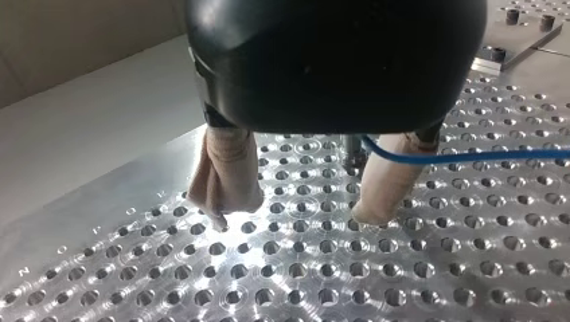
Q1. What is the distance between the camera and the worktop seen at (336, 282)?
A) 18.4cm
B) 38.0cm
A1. A

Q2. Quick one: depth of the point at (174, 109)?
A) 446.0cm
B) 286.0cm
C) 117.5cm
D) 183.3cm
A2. D

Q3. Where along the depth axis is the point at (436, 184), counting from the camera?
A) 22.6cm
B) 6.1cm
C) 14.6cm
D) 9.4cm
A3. A

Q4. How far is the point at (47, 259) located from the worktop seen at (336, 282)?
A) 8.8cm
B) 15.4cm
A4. B

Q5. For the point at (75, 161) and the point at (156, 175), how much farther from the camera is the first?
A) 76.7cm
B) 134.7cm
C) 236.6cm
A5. B

